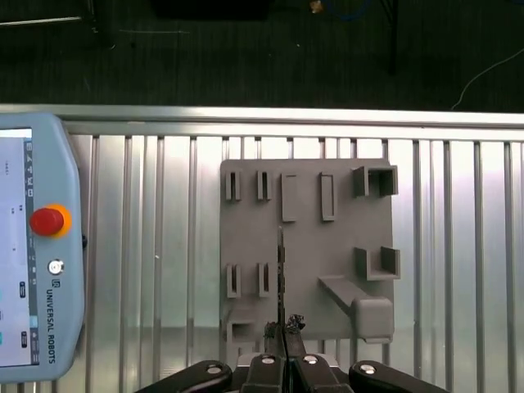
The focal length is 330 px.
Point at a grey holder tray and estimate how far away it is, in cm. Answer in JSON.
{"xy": [330, 205], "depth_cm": 38.2}
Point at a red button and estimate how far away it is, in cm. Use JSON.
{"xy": [46, 223], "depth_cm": 33.0}
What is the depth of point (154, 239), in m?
0.389
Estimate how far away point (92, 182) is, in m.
0.391
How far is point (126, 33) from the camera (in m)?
1.173
